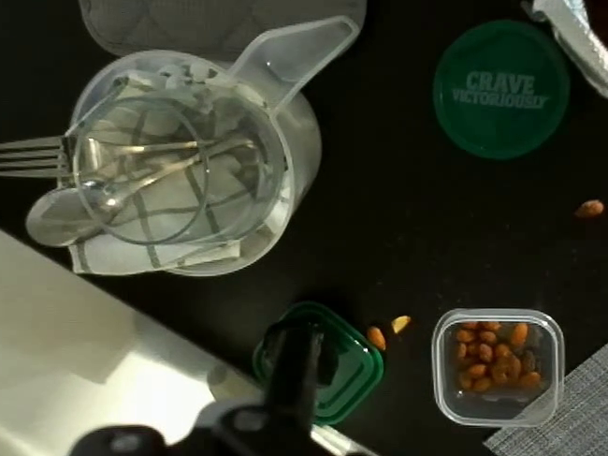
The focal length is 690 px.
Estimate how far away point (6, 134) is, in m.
0.547
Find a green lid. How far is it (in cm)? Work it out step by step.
Position in the image: (499, 91)
Edge pixels: (501, 21), (501, 158)
Size in pixels = 158 - 21 = 137 px
True size ~ 8.7 cm
Depth = focal length * true size / size in pixels = 690 * 8.7 / 137 = 43.8 cm
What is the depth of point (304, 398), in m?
0.134
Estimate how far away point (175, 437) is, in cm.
48.2
